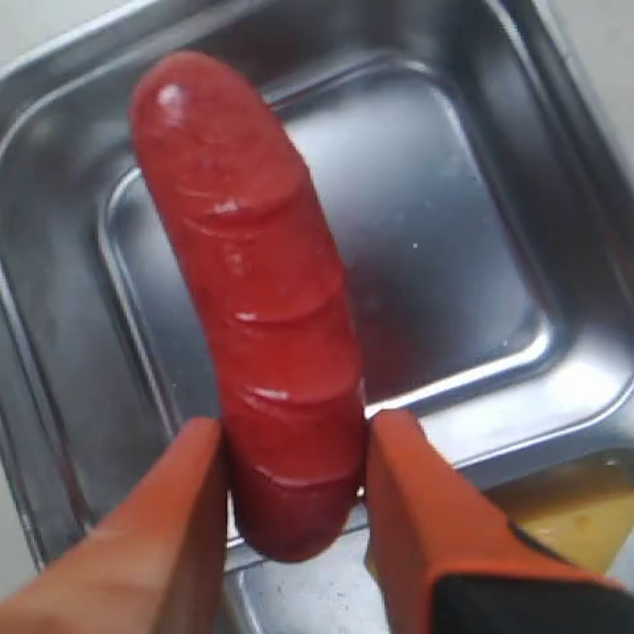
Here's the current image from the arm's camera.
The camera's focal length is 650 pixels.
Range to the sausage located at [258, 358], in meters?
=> 0.103 m
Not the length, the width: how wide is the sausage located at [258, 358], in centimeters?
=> 2.5 cm
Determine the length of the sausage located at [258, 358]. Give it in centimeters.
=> 8.5 cm
